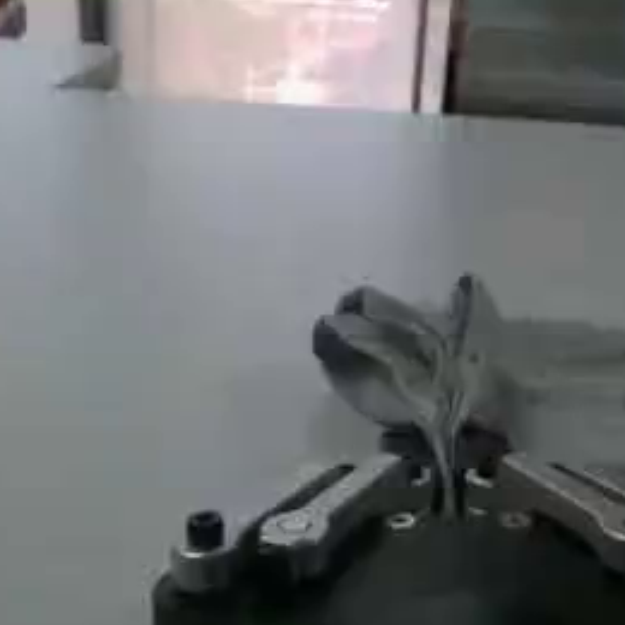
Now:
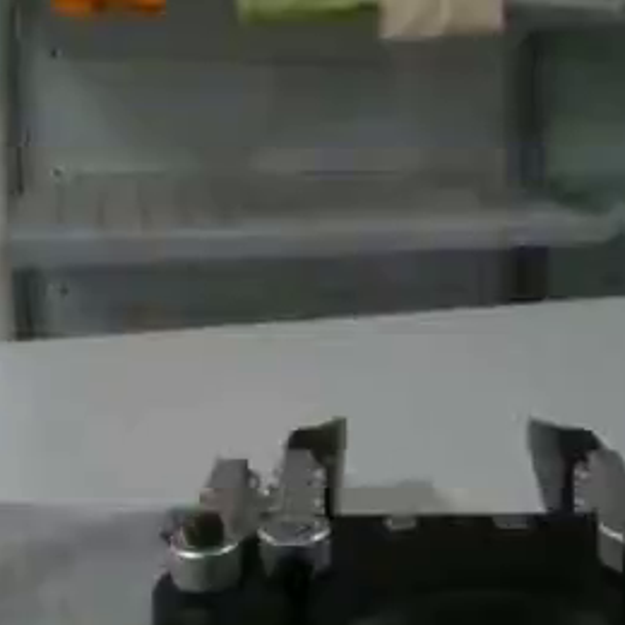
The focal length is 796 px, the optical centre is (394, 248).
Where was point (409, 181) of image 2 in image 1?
out of view
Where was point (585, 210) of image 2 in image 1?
out of view
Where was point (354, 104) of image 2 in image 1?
out of view
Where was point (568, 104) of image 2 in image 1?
out of view
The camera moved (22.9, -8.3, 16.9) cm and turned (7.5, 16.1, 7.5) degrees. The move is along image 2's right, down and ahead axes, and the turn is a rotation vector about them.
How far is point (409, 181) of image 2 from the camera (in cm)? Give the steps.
In image 1: out of view, so can't triangulate
Depth ≈ 144.6 cm
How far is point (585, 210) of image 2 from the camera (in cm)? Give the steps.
In image 1: out of view, so can't triangulate
Depth ≈ 134.6 cm
